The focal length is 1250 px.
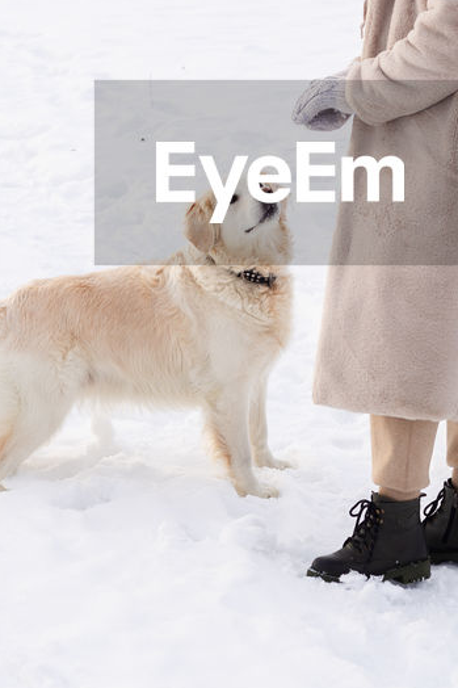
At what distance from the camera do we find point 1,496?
4.02 meters

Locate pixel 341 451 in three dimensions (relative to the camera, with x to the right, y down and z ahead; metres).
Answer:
(0.41, 0.38, 4.58)

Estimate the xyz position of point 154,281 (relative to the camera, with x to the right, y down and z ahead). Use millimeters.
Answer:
(-246, -206, 4128)

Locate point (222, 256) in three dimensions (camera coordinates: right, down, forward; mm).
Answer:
(-21, -278, 3978)

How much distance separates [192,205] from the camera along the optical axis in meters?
4.01

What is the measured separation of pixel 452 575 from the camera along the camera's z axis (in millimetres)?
3689

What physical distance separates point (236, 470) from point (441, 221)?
4.18 feet

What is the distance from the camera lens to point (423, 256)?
327 centimetres

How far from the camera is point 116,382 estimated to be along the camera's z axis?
413 cm

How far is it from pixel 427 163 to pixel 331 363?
0.63 meters

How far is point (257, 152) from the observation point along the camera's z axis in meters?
7.87

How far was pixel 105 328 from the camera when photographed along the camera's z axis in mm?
4059

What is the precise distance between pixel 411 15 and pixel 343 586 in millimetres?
1581

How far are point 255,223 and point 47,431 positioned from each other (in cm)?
95

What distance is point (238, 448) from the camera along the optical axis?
4132 millimetres

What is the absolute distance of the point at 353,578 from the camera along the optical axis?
3603 mm

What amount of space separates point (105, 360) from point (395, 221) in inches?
47.9
